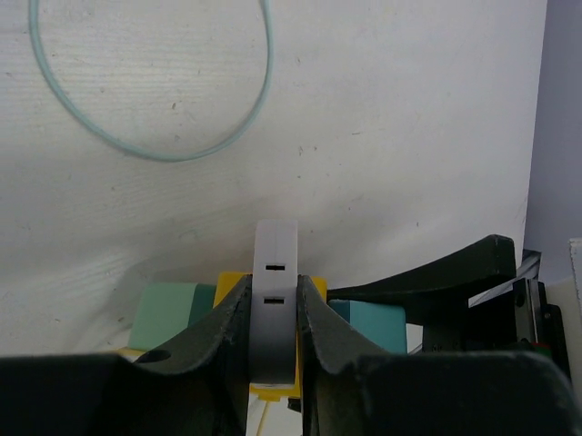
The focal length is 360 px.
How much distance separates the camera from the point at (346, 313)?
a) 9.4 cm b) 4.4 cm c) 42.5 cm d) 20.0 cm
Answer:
d
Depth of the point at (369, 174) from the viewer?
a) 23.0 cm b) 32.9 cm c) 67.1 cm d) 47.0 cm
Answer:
b
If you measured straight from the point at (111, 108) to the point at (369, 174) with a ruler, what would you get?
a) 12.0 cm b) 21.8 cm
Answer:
b
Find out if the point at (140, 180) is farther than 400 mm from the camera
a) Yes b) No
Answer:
b
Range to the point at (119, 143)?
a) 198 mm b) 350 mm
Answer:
a
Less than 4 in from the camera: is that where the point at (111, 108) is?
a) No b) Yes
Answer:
a
